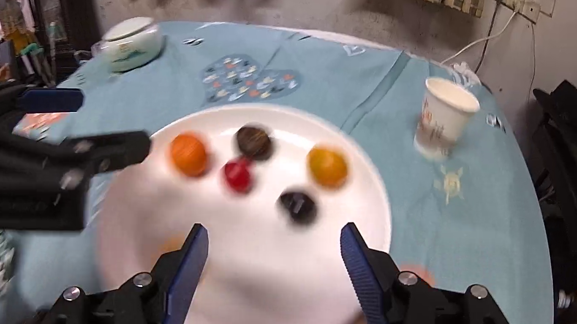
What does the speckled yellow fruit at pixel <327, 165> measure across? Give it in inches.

1.5 in

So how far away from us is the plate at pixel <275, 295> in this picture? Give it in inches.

7.1 in

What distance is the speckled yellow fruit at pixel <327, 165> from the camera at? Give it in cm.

22.6 cm

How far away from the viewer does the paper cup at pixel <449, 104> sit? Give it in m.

0.222 m

